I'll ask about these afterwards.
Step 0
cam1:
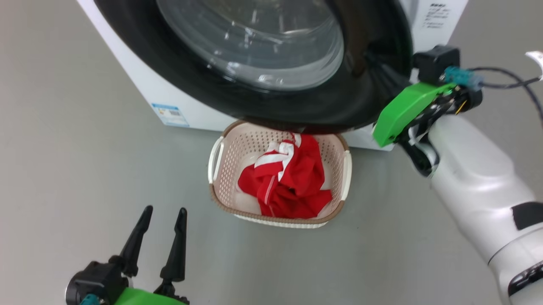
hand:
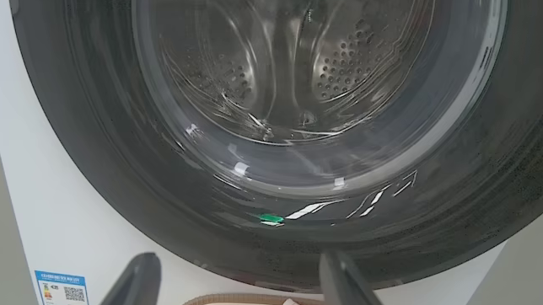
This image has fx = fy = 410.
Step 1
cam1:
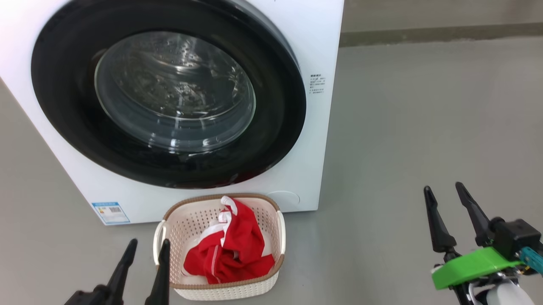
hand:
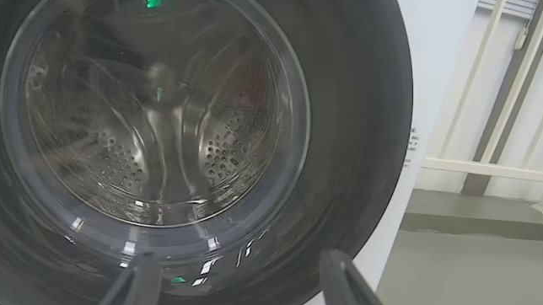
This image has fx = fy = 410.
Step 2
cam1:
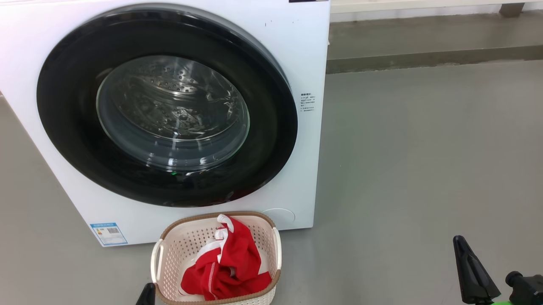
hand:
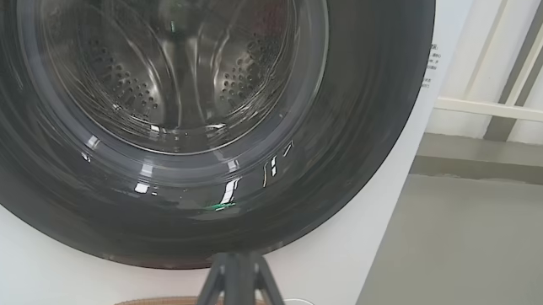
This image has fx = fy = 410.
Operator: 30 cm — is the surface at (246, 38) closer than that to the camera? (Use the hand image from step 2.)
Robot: no
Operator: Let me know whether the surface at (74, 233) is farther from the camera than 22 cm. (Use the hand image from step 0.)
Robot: yes
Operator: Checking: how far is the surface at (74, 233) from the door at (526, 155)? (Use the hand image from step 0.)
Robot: 50.2 cm
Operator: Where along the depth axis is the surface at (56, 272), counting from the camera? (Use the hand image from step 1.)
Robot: 40.4 cm
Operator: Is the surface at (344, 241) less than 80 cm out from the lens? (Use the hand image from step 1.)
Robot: yes
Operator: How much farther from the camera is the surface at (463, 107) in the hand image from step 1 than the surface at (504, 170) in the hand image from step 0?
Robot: 104.3 cm
